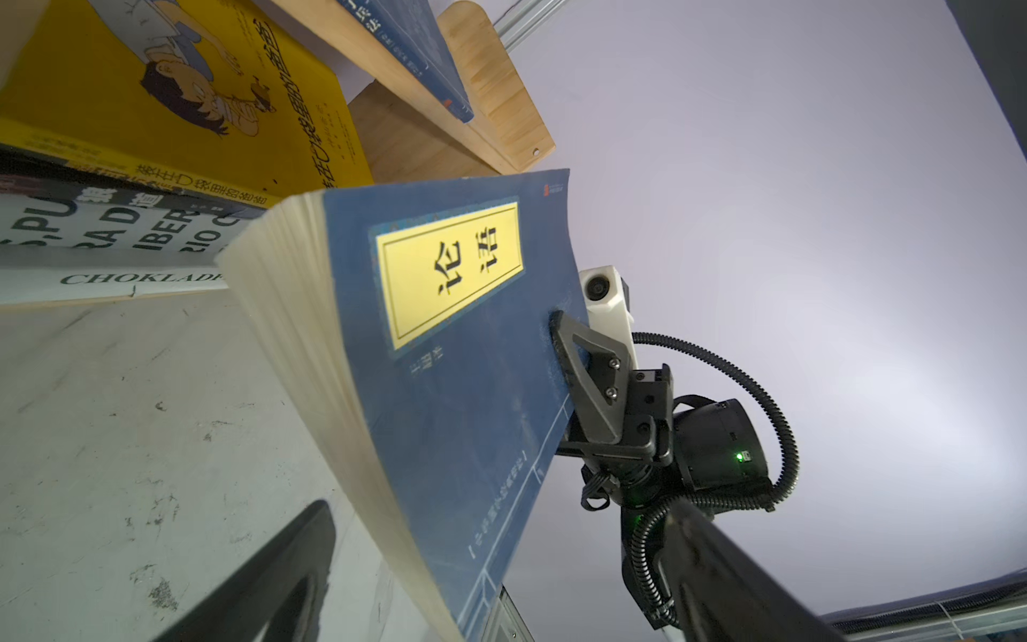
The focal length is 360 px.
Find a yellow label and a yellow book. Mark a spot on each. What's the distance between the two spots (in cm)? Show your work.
Yellow label: pixel (444, 261), depth ≈ 11.6 cm
Yellow book: pixel (166, 94), depth ≈ 17.0 cm
Gap across the image ≈ 16.2 cm
Depth gap = 17.0 − 11.6 = 5.4 cm
Distance = √(gap across the image² + depth gap²) = √(16.2² + 5.4²) = 17.1 cm
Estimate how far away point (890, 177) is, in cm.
46.6
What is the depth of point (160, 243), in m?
0.21
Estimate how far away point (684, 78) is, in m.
0.51
